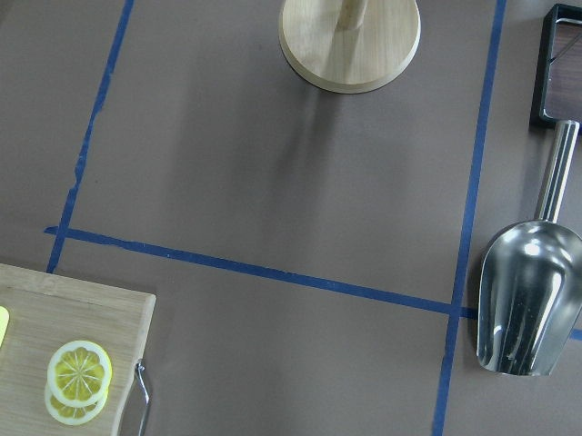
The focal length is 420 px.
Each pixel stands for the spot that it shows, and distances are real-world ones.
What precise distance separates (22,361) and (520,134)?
54.2 cm

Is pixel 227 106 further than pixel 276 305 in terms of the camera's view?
Yes

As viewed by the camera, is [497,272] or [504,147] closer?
[497,272]

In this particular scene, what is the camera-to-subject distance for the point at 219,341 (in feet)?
1.346

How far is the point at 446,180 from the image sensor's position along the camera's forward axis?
1.418 ft

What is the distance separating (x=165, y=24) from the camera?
0.463 m

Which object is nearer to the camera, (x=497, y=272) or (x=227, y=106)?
(x=497, y=272)

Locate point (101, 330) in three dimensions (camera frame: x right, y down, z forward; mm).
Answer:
(-181, 108, 398)

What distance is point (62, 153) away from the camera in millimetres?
442

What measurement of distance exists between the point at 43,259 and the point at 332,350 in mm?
304

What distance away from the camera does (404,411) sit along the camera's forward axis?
0.398 metres

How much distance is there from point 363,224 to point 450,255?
0.092m

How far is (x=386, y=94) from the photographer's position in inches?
17.62

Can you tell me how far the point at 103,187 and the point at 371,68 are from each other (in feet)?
1.003

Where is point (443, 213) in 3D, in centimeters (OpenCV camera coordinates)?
(15.3, -0.3, 42.7)

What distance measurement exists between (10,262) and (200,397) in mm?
236

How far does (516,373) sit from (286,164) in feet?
0.968

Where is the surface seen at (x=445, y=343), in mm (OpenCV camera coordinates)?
(148, 124, 408)

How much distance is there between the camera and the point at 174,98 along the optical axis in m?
0.450

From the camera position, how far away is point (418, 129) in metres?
0.441

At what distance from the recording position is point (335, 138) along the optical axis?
44.1 cm
